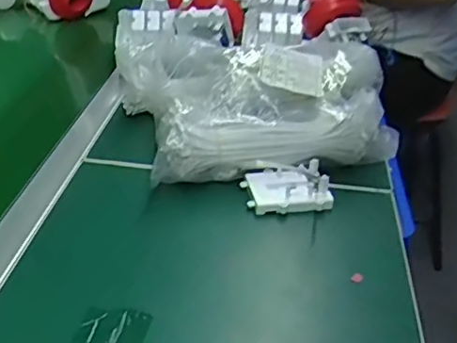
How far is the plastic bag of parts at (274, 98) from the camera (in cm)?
69.7
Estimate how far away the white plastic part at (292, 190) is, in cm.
61.7
